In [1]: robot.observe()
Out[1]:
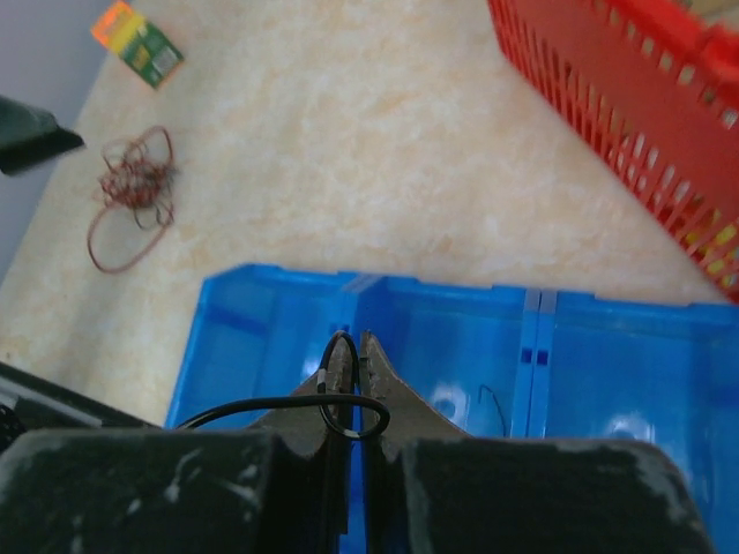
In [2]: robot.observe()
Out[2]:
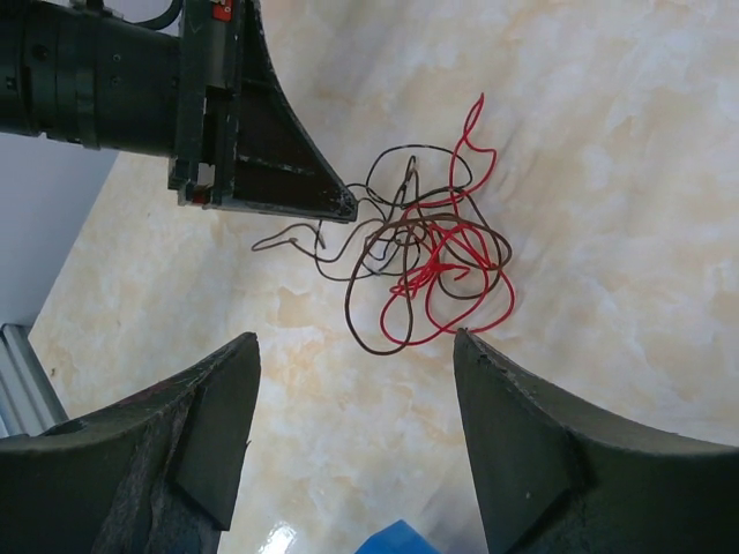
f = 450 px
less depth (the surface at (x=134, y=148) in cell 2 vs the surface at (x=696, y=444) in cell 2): the surface at (x=696, y=444) in cell 2
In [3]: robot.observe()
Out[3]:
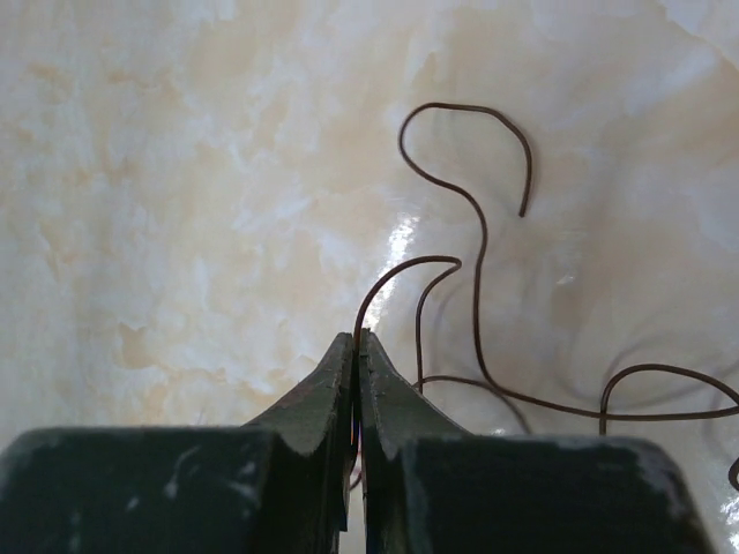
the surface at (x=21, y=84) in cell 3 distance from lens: 347 mm
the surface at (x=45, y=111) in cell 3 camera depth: 329 mm
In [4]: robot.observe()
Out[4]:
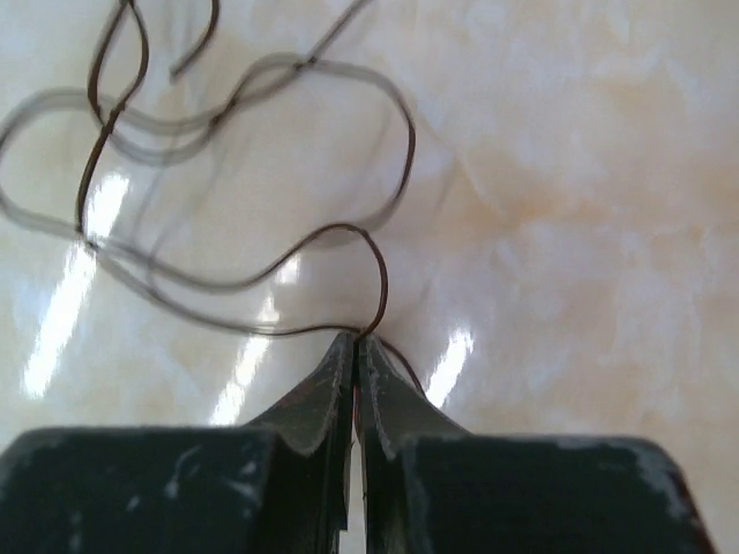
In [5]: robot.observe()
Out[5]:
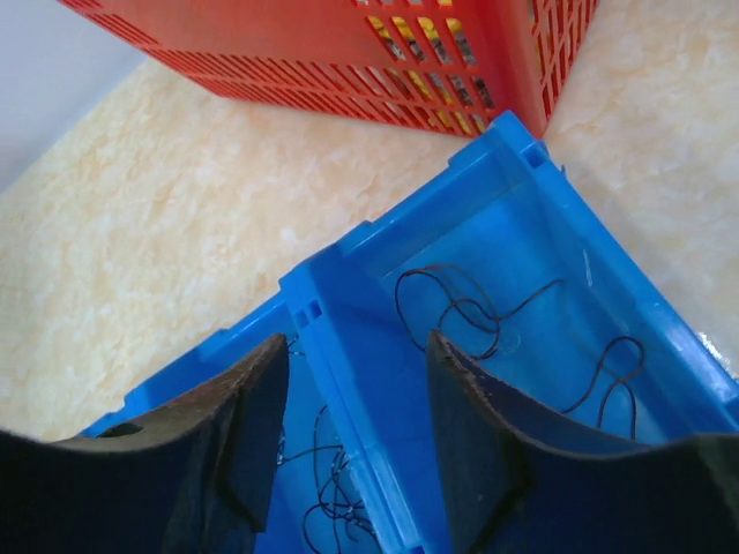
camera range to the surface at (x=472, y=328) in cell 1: 446 mm
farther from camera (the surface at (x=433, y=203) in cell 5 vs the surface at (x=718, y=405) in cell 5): the surface at (x=433, y=203) in cell 5
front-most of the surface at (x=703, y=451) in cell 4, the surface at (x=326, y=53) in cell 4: the surface at (x=326, y=53) in cell 4
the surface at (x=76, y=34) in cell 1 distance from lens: 790 mm
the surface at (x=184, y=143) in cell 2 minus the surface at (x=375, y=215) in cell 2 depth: -118 mm
